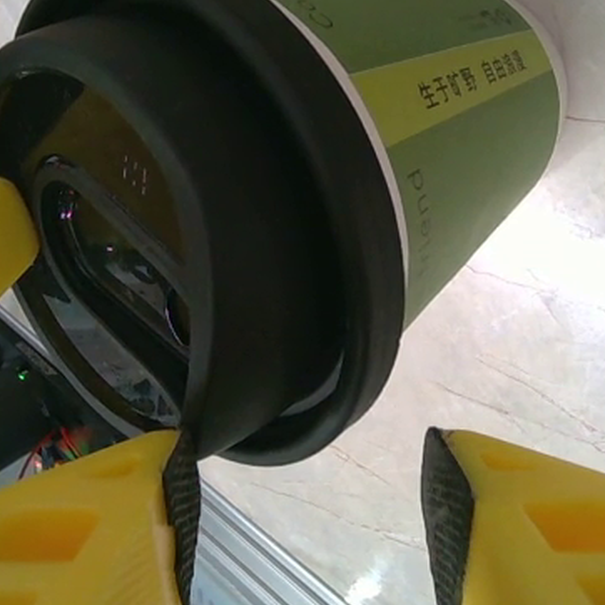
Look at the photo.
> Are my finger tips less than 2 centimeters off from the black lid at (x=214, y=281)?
No
